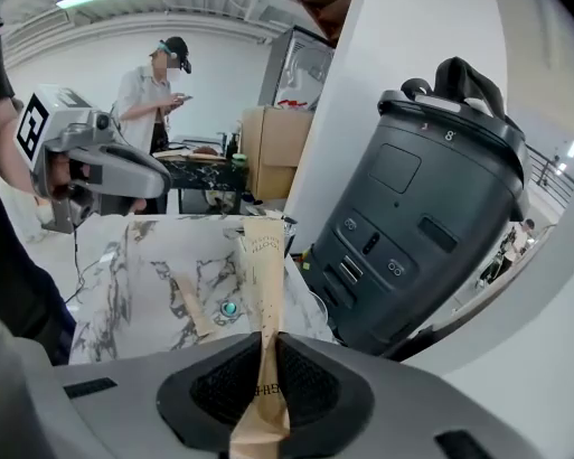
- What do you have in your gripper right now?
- I'm holding a long, narrow tan paper packet with dark printing on it.
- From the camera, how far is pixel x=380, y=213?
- 0.529 meters
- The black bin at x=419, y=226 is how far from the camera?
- 0.422 meters
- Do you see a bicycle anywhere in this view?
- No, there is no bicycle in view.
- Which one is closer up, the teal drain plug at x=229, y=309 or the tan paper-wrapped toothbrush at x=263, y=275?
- the tan paper-wrapped toothbrush
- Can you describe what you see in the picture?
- A gripper holds a slim tan paper packet over a marble-patterned table with a similar packet and a small teal round object on it, next to a large dark grey container, with a person in a dark cap and a cardboard box in the background and another handheld gripper at the left.
